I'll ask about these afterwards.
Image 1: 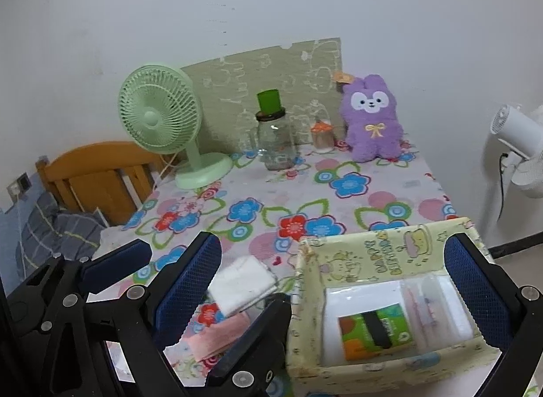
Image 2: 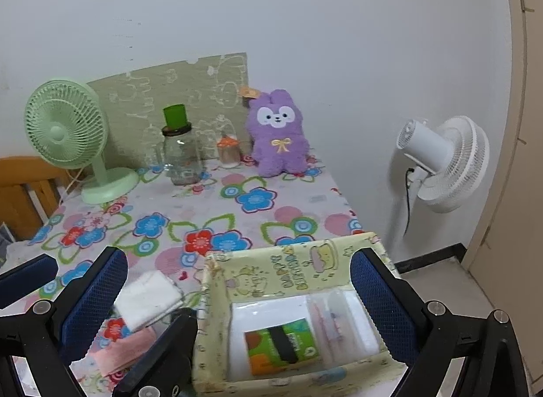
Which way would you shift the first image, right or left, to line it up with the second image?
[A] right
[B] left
B
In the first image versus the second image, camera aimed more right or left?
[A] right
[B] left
B
